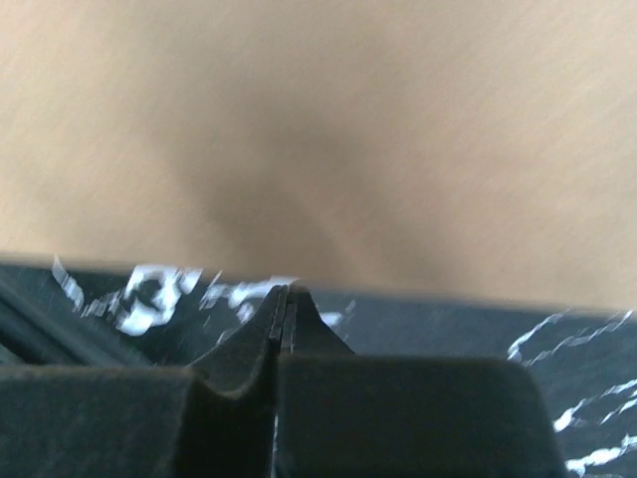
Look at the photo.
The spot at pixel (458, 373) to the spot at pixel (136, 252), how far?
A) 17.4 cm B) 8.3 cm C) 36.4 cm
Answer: B) 8.3 cm
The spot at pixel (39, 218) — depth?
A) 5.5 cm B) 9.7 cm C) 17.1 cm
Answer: B) 9.7 cm
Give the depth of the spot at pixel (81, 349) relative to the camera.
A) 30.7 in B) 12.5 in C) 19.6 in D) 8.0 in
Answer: D) 8.0 in
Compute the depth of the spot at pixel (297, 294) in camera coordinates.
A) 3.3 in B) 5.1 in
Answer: B) 5.1 in
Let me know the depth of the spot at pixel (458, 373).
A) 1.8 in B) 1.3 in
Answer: B) 1.3 in
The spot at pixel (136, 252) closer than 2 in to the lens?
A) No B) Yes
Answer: A) No
